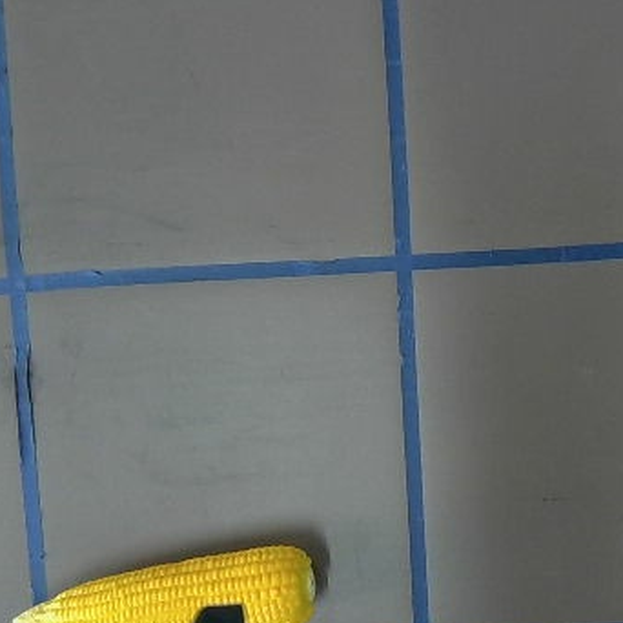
fingertip approach offset of the corn near 144,607 (meters) = 0.315
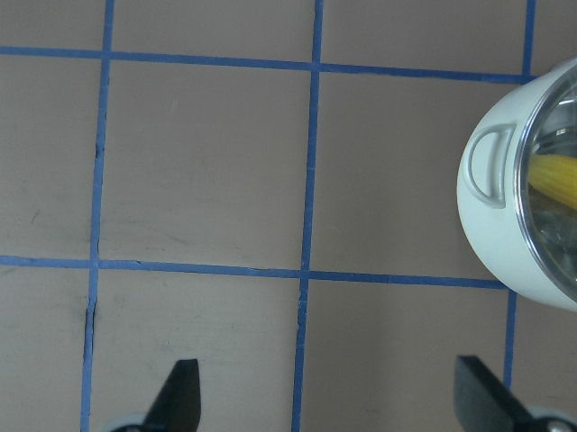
fingertip approach offset of the corn near 552,171 (meters) = 0.247
